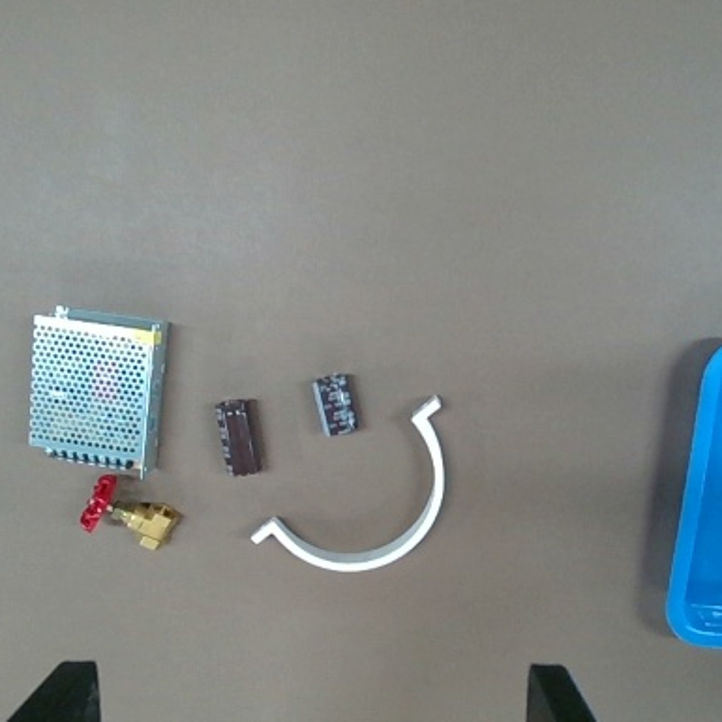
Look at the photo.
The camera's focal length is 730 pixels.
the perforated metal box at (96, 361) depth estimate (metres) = 0.586
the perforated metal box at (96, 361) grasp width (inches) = 4.2
